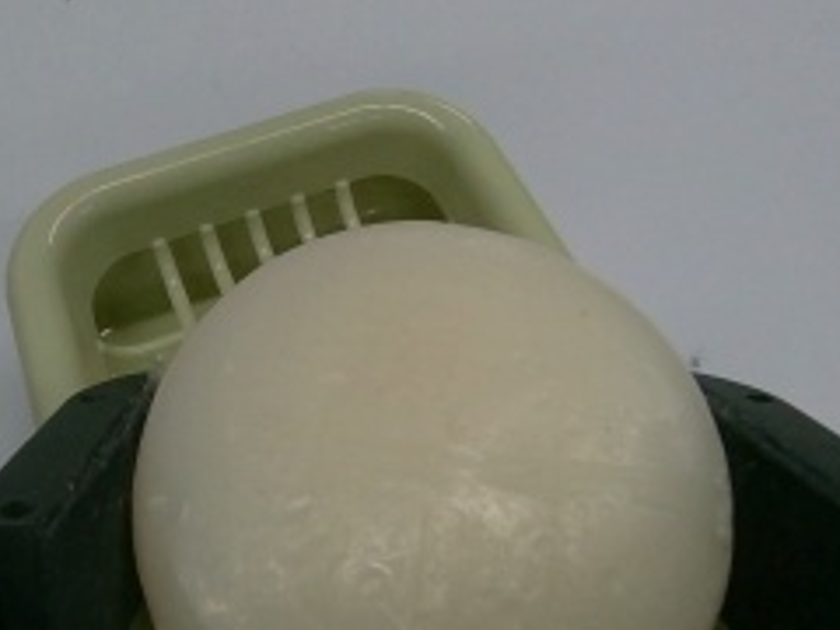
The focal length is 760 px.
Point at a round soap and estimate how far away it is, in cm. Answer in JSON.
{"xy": [432, 509], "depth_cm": 6.5}
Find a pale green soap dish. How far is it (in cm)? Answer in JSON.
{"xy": [145, 239], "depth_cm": 13.1}
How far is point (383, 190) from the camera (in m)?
0.140
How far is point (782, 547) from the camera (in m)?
0.075
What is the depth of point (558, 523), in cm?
6.5
